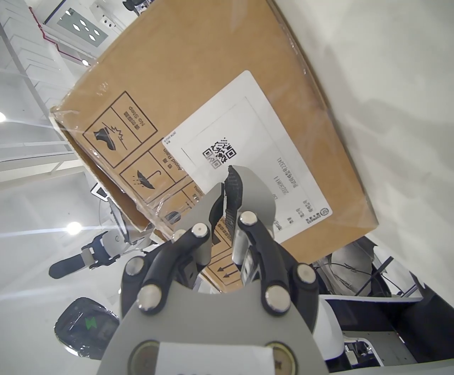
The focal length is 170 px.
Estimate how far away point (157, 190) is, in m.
0.14
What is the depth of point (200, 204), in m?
0.11
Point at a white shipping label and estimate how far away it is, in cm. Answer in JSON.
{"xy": [254, 142], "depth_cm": 12.6}
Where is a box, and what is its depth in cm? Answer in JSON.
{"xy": [199, 88], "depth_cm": 11.4}
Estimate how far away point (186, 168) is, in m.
0.14
